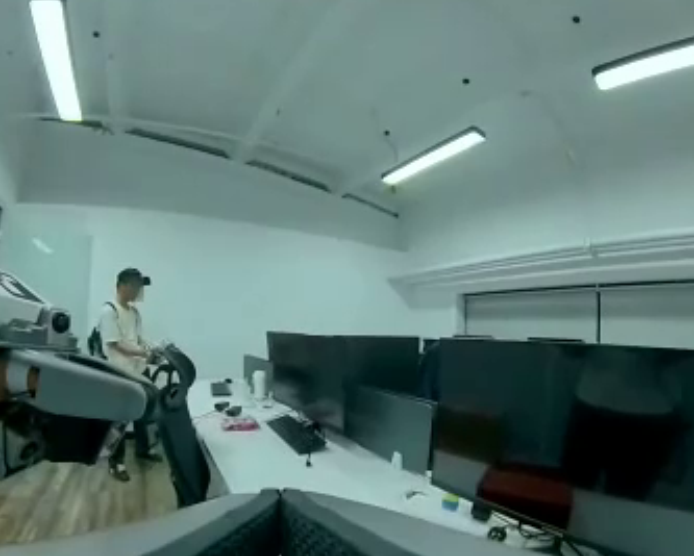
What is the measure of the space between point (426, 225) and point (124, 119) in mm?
4215

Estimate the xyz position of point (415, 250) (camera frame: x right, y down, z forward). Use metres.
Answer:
(1.100, -0.442, 5.152)

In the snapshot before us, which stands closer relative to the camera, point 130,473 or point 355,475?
point 355,475

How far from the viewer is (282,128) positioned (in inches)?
141.98

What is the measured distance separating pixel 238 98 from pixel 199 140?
945mm

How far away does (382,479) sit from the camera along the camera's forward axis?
2.947 feet

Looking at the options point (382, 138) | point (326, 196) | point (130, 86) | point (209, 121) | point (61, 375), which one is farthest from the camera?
point (326, 196)

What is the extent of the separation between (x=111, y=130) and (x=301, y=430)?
12.858 feet

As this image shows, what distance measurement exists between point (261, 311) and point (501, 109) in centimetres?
340.9

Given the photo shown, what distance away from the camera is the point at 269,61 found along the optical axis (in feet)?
8.511

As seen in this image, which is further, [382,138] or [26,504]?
[382,138]

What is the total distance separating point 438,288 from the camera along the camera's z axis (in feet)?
15.777

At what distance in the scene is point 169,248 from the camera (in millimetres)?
3145

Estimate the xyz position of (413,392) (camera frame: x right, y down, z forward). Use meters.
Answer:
(0.280, 0.450, 1.218)

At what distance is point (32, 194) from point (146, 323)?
76.67 inches

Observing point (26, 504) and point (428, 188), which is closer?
point (26, 504)

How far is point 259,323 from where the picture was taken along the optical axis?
11.719 feet

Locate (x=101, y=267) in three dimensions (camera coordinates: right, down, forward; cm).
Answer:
(-250.3, -20.4, 264.9)

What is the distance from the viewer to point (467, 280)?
13.962 ft

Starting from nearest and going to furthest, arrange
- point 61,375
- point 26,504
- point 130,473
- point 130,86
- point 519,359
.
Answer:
point 61,375 < point 519,359 < point 26,504 < point 130,473 < point 130,86

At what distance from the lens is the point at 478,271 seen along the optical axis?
13.018 ft

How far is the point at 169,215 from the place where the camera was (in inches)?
127.18

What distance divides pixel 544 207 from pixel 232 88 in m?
3.614
